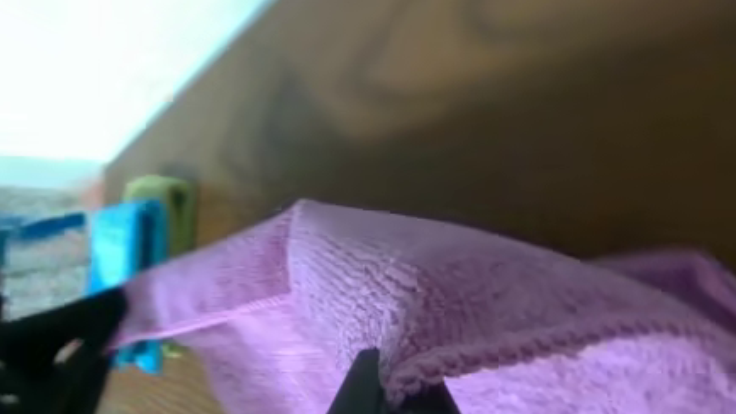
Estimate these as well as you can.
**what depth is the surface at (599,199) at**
18.4 cm.

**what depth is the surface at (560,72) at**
19.6 cm.

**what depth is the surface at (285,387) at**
25.2 cm.

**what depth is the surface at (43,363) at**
28.2 cm.

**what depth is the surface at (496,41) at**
22.1 cm.

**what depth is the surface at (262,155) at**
39.8 cm.

